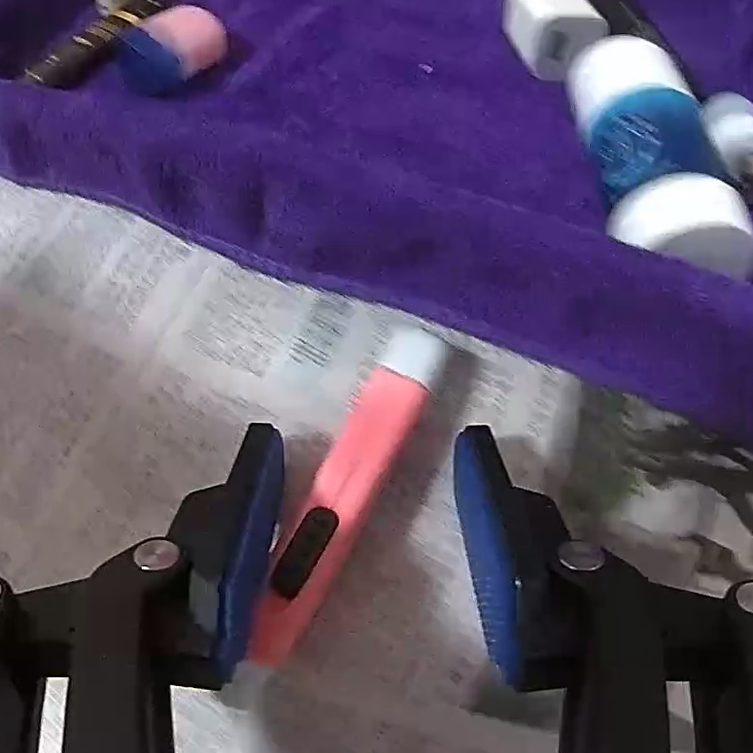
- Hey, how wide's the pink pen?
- Measured across, the pink pen comes to 13 millimeters.
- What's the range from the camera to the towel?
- Looking through the camera, the towel is about 185 millimeters away.
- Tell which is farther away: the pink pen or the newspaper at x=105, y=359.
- Out of the pink pen and the newspaper at x=105, y=359, the one further from the camera is the newspaper.
